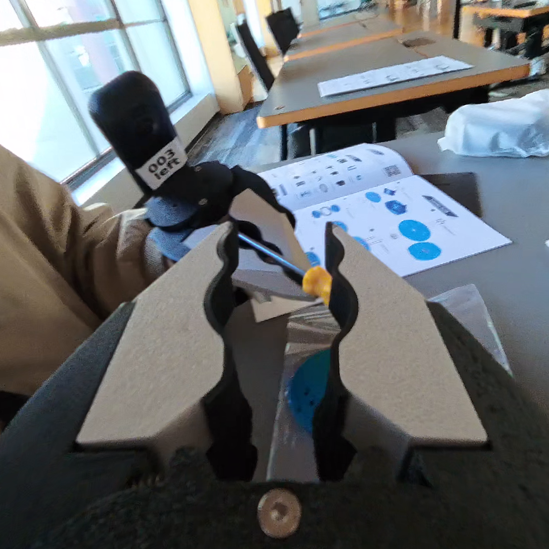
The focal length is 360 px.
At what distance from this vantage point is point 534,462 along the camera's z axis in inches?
2.30

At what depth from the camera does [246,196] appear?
0.26 m

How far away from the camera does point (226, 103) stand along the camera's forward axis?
186.63 inches

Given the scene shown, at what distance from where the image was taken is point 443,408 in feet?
0.22

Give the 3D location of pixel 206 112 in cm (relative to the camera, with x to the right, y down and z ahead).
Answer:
(-83.2, -201.5, 441.3)

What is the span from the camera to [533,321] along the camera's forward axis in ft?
0.96

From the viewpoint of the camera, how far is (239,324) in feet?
1.24

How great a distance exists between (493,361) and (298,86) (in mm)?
1431

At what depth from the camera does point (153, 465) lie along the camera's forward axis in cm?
6.6

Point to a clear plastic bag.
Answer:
[460, 304]

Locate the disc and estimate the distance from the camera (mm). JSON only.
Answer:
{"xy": [310, 383], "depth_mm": 293}

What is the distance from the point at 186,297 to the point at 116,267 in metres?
0.31

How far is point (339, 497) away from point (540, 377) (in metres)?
0.28

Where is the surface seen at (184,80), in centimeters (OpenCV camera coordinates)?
(-114.5, -249.9, 456.0)

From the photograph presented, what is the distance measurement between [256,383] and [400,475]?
25.4cm

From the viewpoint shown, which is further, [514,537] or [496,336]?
[496,336]

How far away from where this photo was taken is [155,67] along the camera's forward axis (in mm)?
3900

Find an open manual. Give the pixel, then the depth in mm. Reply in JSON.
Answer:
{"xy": [391, 221], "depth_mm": 460}
